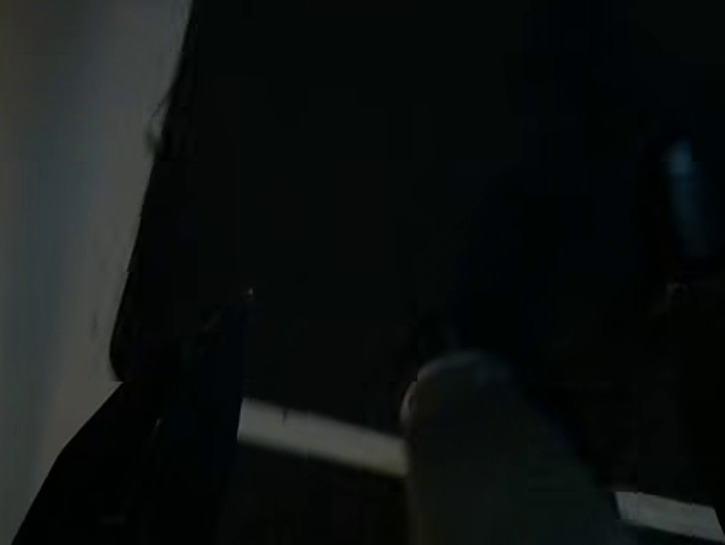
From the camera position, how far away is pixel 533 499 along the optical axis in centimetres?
16.9

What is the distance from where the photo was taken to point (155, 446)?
0.074m

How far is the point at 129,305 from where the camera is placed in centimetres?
64.4

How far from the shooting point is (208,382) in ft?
0.288

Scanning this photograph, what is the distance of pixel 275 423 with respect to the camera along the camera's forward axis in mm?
638
